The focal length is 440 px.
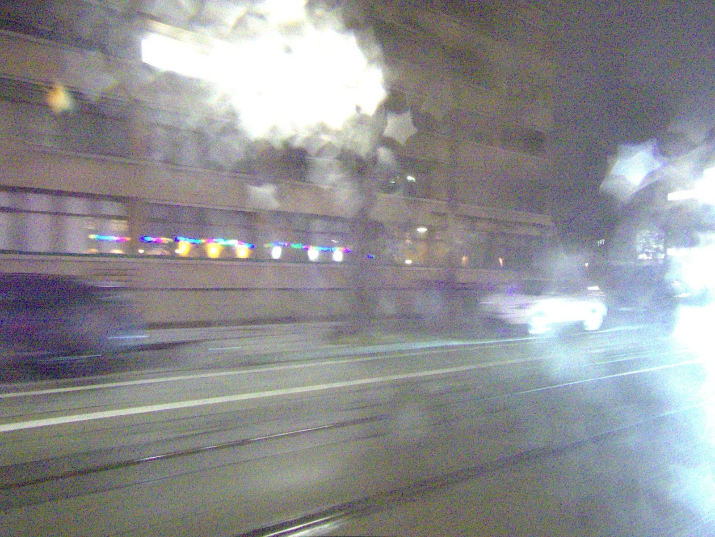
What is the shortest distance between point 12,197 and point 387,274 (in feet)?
61.0

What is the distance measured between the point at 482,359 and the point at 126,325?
6.27 metres

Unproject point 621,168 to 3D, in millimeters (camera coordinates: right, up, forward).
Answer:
(9701, 3501, 16369)

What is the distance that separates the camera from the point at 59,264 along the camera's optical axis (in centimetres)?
1801

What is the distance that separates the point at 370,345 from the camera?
949cm

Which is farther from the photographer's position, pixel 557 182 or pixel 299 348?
pixel 557 182

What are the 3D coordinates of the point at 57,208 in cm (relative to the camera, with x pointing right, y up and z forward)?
(-1256, 240, 1820)

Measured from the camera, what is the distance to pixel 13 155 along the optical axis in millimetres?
17187

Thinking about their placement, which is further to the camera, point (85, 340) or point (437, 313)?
point (437, 313)

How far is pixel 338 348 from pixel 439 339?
2812 millimetres

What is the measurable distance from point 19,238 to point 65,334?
14430mm

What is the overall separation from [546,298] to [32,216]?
19759mm

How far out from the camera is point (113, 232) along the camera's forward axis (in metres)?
19.5

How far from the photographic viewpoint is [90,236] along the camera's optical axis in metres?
18.9

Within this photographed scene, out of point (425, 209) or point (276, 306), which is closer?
point (276, 306)

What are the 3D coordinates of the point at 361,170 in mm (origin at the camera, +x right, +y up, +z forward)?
(90, 2164, 10178)

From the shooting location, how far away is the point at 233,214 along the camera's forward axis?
2222 cm

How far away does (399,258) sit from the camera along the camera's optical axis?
27974 mm

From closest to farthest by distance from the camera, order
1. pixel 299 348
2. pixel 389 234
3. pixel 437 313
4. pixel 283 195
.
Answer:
pixel 299 348 → pixel 437 313 → pixel 283 195 → pixel 389 234

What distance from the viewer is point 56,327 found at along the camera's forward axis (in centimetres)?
658

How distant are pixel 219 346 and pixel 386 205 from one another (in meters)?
19.4

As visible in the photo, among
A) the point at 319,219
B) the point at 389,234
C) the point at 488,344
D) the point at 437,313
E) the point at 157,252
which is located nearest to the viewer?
the point at 488,344

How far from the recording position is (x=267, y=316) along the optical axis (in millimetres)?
13349
